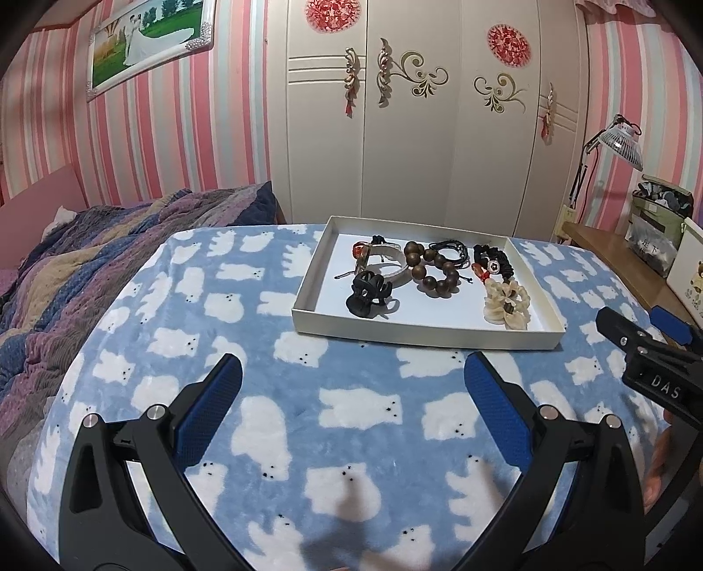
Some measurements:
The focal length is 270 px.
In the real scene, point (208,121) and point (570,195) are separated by 1.94 metres, point to point.
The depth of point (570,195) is 0.87 metres.
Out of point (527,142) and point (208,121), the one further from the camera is point (208,121).
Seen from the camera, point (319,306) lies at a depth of 0.34 metres.
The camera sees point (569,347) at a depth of 0.28 metres.
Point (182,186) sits 1.52 metres from the camera.
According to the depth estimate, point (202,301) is 0.33 metres from the camera.
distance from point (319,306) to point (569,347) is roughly 0.35 metres
